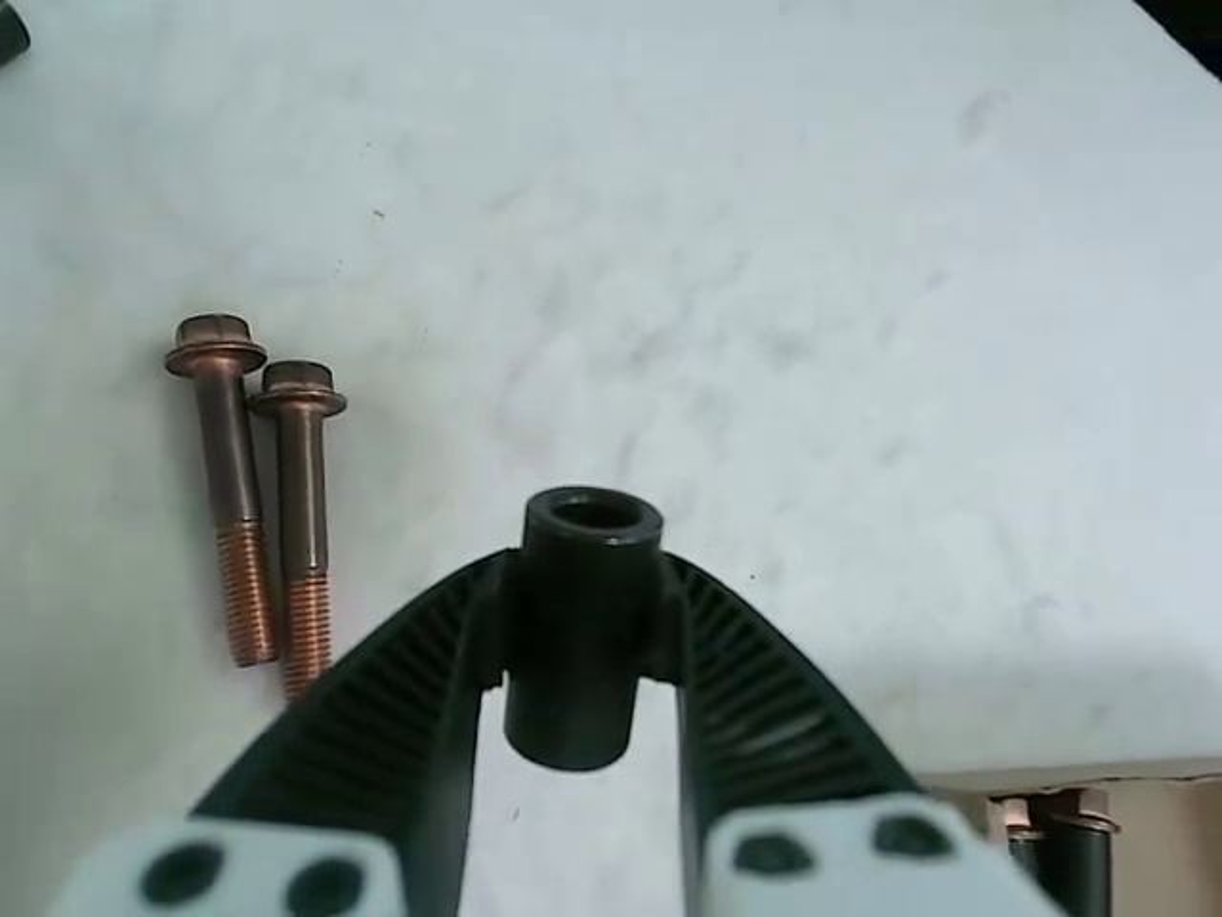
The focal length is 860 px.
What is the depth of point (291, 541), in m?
0.19
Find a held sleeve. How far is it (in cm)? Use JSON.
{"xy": [581, 640], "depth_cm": 12.2}
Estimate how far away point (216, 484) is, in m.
0.19
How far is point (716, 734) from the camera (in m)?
0.09
